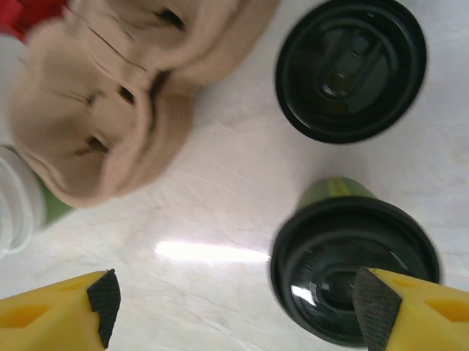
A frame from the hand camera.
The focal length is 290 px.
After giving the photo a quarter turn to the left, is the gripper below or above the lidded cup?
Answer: below
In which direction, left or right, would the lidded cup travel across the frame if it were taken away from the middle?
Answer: right
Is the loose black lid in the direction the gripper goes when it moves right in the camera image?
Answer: yes
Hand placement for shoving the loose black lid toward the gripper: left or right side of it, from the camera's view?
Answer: right
